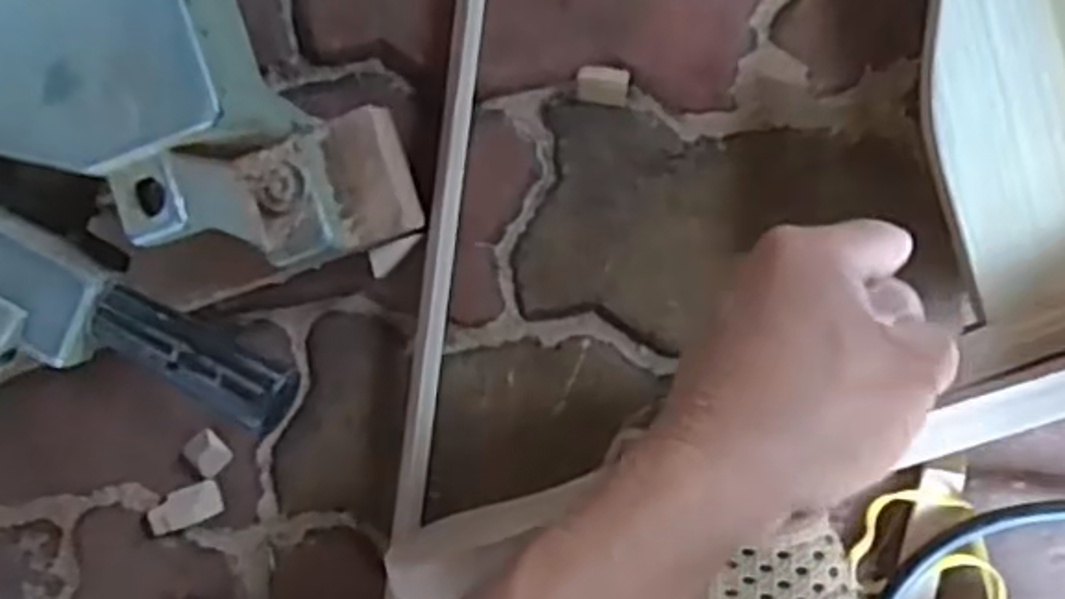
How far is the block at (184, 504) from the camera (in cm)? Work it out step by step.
Opposite edges: (147, 524), (221, 493)
Actual size ≈ 4.1 cm
Size in pixels = √((221 - 147)² + (524 - 493)²) = 80 px
Focal length ≈ 1050 px
Distance = focal length · actual size / size in pixels = 1050 · 4.1 / 80 = 53.8 cm
